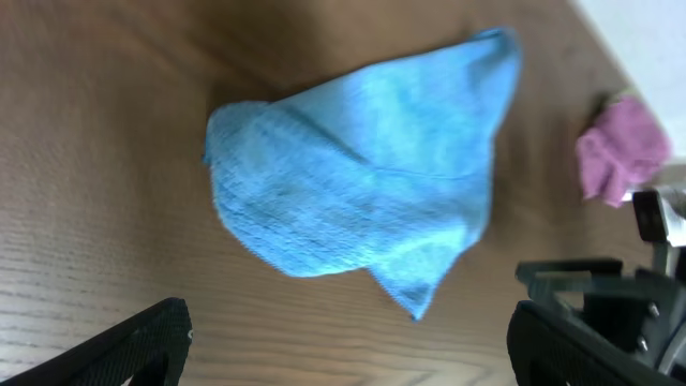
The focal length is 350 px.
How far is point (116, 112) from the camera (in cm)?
18.4
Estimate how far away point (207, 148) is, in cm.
18.9
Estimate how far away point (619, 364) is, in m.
0.06
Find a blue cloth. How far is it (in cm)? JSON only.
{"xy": [351, 164], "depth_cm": 26.4}
